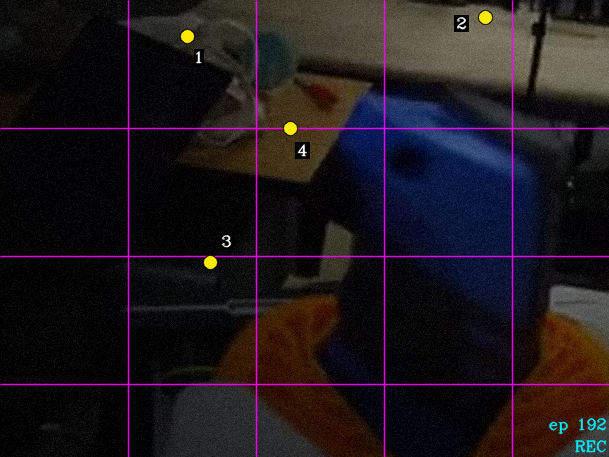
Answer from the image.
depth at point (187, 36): 1.52 meters
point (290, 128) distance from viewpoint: 1.51 meters
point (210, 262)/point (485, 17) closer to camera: point (210, 262)
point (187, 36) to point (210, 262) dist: 0.47 meters
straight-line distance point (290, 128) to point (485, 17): 1.05 meters
